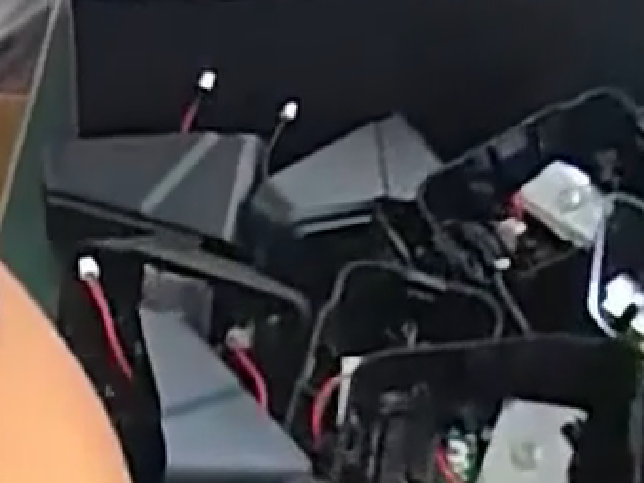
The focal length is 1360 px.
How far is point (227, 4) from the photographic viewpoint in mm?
394

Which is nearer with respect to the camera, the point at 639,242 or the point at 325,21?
the point at 639,242

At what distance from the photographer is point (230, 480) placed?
0.303m

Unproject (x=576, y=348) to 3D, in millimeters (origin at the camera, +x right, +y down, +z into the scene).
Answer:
(56, 24, 302)

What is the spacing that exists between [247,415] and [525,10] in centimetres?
17.2

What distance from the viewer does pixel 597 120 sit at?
391mm

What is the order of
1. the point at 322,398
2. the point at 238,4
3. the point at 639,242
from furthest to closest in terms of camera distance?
the point at 238,4 > the point at 639,242 > the point at 322,398

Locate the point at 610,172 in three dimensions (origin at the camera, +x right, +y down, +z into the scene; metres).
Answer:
(0.082, -0.020, 0.386)

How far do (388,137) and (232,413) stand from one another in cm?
13.1

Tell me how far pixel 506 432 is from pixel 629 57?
17.2 cm

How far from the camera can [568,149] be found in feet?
1.295

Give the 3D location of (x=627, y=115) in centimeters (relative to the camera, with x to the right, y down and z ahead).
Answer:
(8.5, -3.5, 38.0)

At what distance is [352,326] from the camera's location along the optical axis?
1.141 feet

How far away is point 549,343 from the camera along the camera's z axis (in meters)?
0.306

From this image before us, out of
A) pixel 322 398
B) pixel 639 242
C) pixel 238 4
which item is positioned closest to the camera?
pixel 322 398

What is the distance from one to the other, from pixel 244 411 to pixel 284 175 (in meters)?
0.090

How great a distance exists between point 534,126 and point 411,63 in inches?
1.97

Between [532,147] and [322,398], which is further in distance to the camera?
[532,147]

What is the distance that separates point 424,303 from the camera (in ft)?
1.156

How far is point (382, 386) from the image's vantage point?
1.067 ft

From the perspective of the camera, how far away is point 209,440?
304mm

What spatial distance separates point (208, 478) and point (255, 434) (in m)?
0.020
